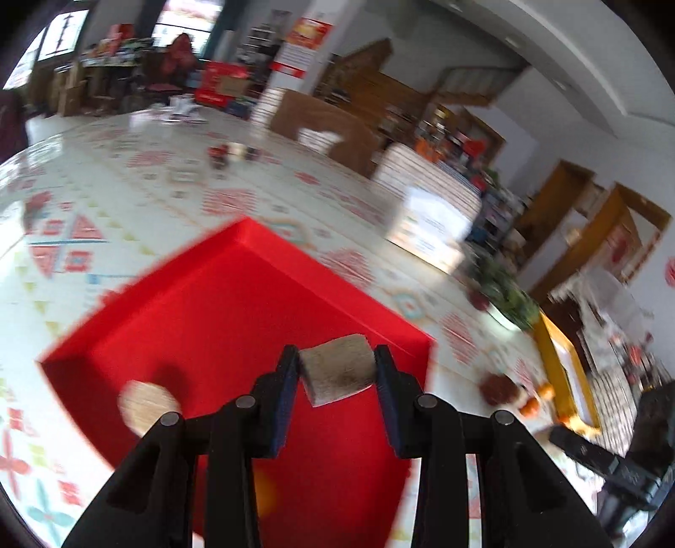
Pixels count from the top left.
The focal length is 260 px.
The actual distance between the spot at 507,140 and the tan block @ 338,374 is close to 5303 mm.
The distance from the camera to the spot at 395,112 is 3154 mm.
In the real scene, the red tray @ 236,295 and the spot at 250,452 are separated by 172 mm, point to point.
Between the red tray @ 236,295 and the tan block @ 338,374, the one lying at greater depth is the red tray.
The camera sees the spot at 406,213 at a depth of 414 mm.
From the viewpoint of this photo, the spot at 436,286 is 412 mm away.
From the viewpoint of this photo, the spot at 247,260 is 255 mm away.
